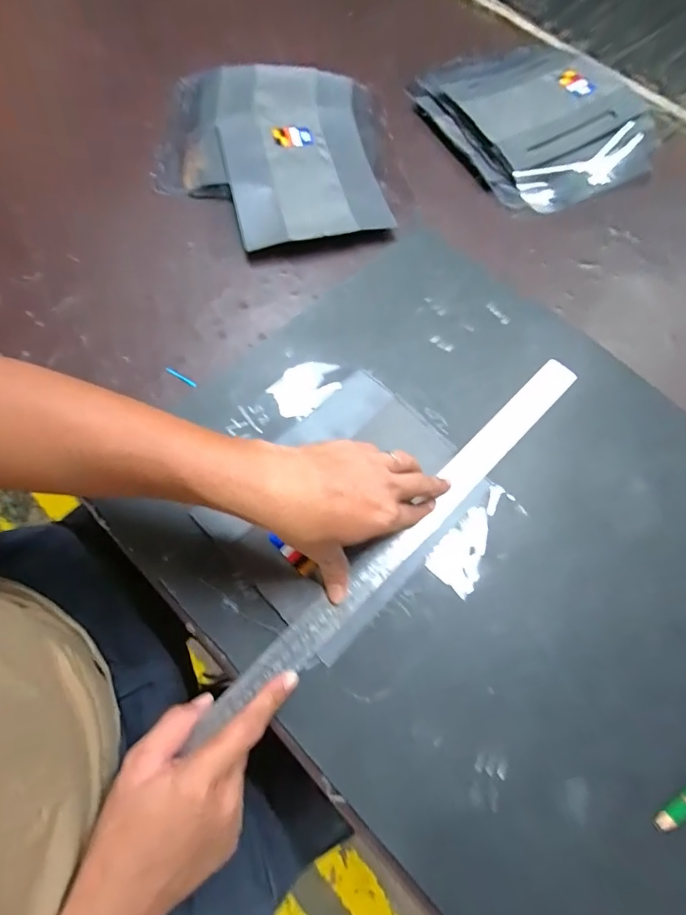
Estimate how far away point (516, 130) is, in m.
0.582
